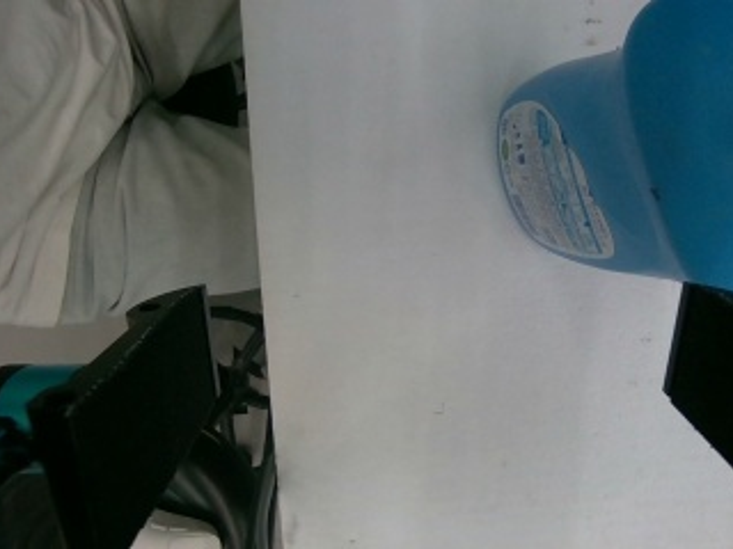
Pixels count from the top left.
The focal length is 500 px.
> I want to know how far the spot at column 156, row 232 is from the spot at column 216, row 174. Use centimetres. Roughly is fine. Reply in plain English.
Approximately 6 cm.
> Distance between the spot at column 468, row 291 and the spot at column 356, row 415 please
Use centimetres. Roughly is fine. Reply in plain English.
About 10 cm apart.
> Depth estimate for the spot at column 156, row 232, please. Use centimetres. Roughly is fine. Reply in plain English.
Roughly 39 cm.
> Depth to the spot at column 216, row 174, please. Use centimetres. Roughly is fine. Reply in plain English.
The depth is 40 cm.
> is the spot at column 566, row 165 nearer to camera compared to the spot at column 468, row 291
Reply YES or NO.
YES
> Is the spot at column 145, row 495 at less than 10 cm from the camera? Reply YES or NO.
YES
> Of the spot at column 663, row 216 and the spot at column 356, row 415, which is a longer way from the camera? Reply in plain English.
That would be the spot at column 356, row 415.
